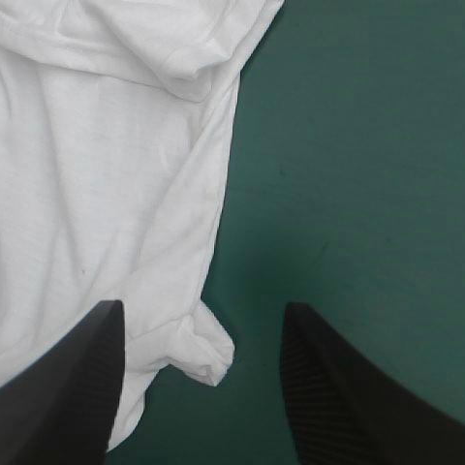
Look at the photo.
Prompt: In order to align with the T-shirt at 45,194, should the arm translate left or right?
Response: Left

Prompt: Quick check: fingertips to the T-shirt at 45,194, along the approach axis, how far?
Response: 19.8 cm

